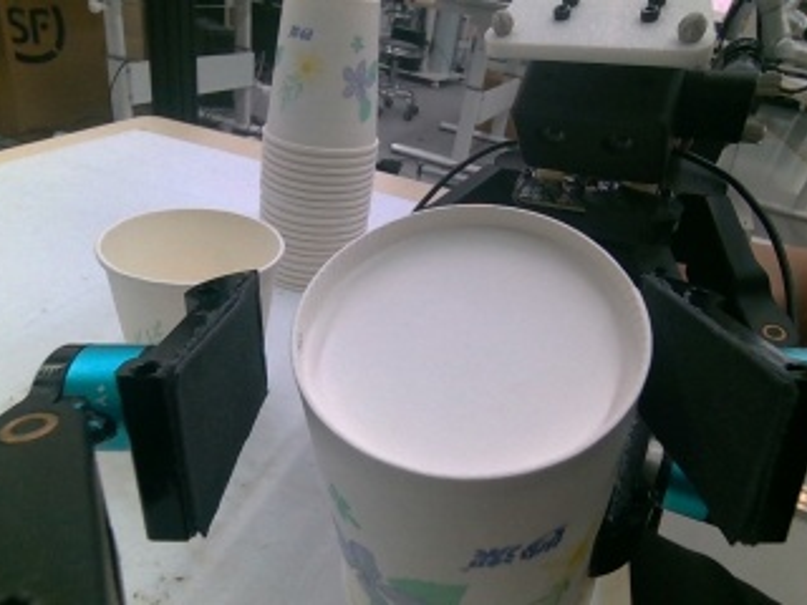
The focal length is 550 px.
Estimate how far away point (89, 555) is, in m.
0.047
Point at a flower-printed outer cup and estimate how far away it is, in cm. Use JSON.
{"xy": [324, 94], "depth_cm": 29.9}
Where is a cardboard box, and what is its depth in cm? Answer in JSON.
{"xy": [29, 41], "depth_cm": 203.3}
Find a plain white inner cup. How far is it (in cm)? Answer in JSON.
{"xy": [472, 354], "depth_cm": 7.7}
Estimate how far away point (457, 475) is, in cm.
6.4
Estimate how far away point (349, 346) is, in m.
0.079
